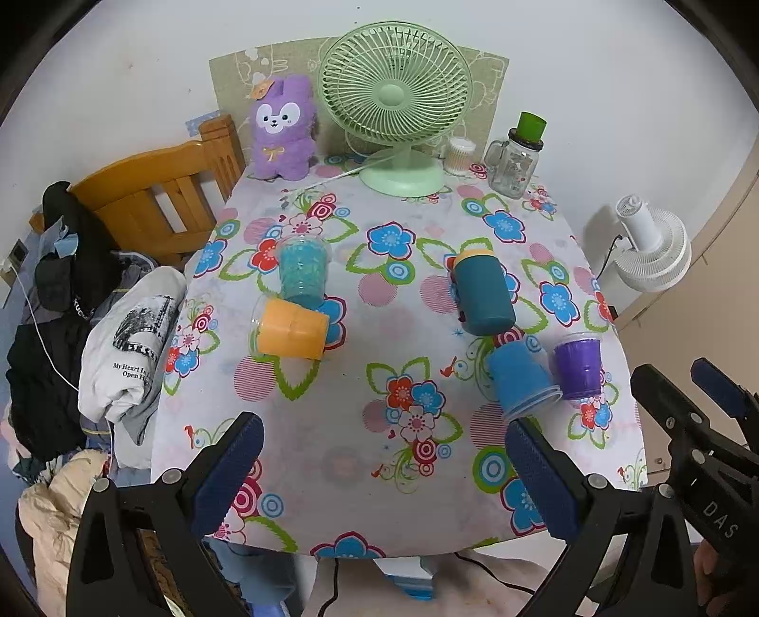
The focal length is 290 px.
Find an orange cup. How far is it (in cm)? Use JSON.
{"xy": [285, 331], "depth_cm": 29.9}
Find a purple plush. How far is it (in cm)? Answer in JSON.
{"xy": [283, 116], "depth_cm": 41.2}
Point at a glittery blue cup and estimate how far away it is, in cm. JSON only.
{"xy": [304, 256], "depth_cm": 34.2}
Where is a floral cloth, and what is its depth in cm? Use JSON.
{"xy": [385, 435], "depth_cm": 30.9}
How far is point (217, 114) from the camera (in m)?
0.427
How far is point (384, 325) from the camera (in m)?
0.373
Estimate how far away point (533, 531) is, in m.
0.253
